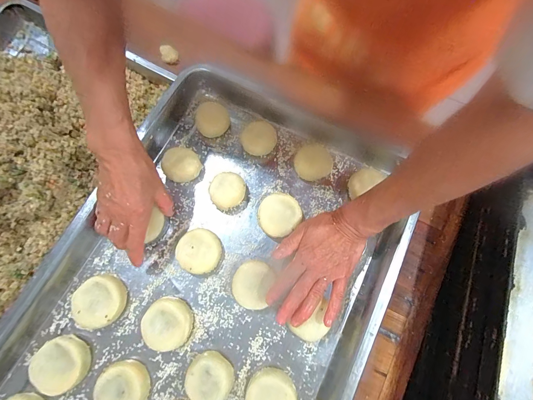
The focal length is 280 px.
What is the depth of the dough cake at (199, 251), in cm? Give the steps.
Edge pixels: (175, 251), (223, 251)
Physical span ≈ 6.5 cm
Span in pixels = 223 - 175 = 48 px
Depth = focal length * physical span / span in pixels = 280 * 6.5 / 48 = 37.9 cm
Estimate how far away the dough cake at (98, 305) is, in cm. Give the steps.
Edge pixels: (70, 301), (127, 301)
Physical span ≈ 7.3 cm
Span in pixels = 127 - 70 = 57 px
Depth = focal length * physical span / span in pixels = 280 * 7.3 / 57 = 35.9 cm
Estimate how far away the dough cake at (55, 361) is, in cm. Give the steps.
Edge pixels: (36, 389), (84, 341)
Physical span ≈ 8.2 cm
Span in pixels = sqrt((84 - 36)^2 + (389 - 341)^2) = 68 px
Depth = focal length * physical span / span in pixels = 280 * 8.2 / 68 = 33.8 cm
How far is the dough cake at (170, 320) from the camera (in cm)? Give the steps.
Edge pixels: (167, 296), (167, 351)
Physical span ≈ 7.0 cm
Span in pixels = 351 - 296 = 55 px
Depth = focal length * physical span / span in pixels = 280 * 7.0 / 55 = 35.6 cm
